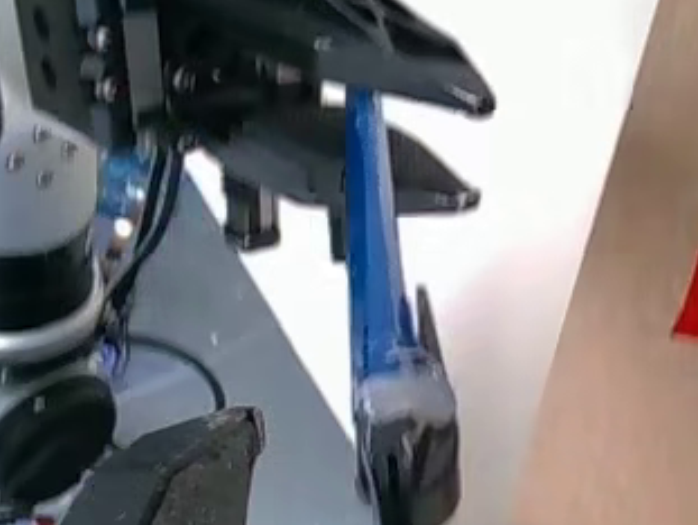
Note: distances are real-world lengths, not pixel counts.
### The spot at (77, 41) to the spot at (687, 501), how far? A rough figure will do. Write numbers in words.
six inches

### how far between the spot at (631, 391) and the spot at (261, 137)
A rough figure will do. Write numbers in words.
four inches

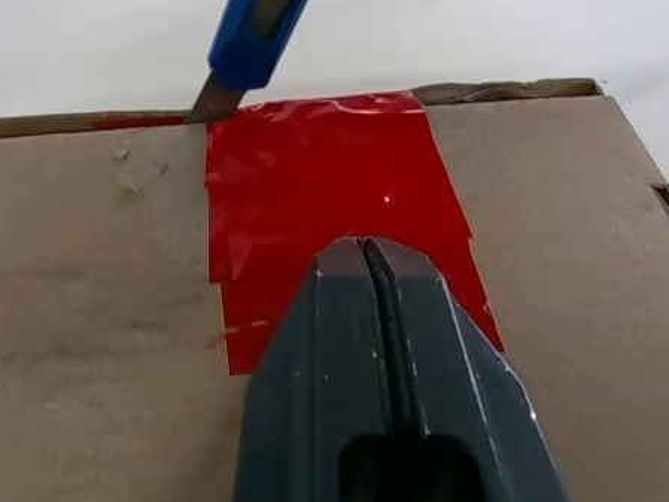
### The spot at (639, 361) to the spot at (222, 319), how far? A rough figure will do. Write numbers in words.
three inches

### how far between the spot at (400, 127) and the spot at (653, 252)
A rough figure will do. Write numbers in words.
two inches

